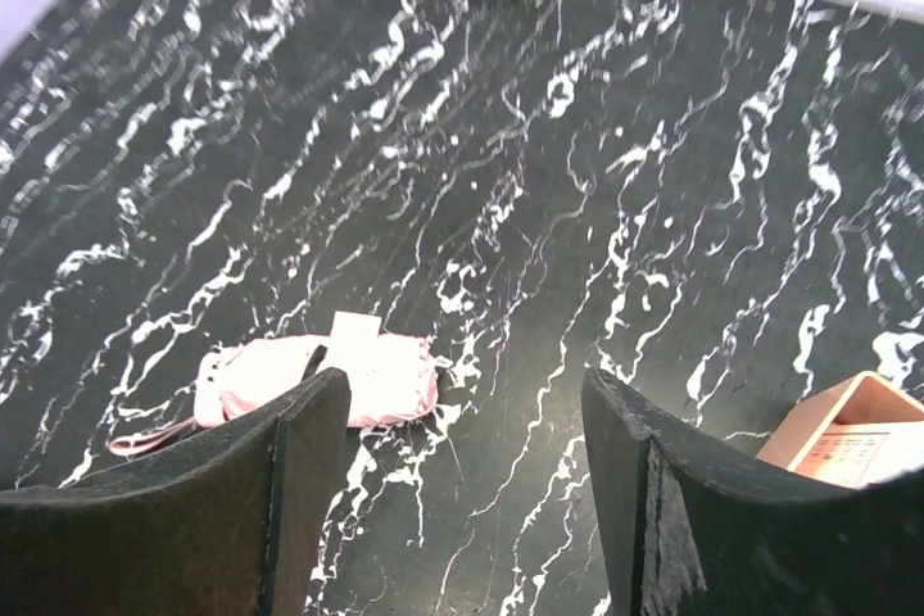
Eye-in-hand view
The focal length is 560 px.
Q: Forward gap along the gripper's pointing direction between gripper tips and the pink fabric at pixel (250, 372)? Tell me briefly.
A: About 4.8 inches, forward only.
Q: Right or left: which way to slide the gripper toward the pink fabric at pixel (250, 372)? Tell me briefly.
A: Going by the photo, left.
